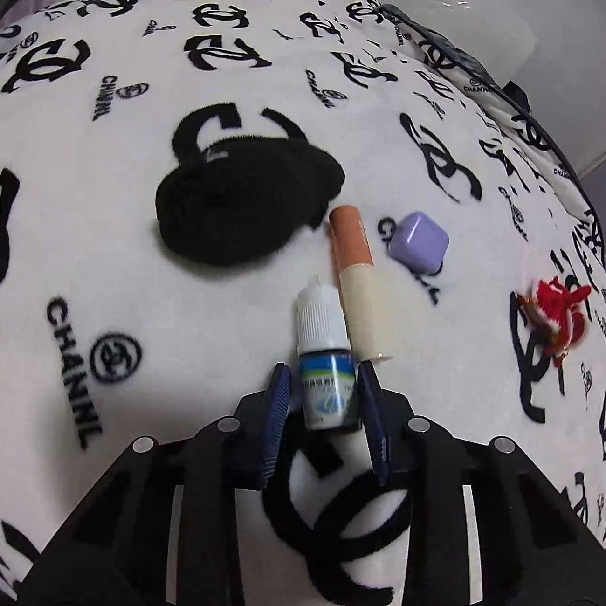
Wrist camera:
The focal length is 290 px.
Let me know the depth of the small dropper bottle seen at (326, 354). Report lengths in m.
0.111 metres
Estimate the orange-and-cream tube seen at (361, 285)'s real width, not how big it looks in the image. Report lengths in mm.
19 millimetres
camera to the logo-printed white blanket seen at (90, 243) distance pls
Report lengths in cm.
9.6 centimetres
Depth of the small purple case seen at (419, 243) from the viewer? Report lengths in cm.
15.5 centimetres
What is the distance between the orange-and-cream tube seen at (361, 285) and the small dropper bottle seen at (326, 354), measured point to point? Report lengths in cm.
3.8 centimetres
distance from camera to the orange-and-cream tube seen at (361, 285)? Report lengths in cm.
13.1 centimetres
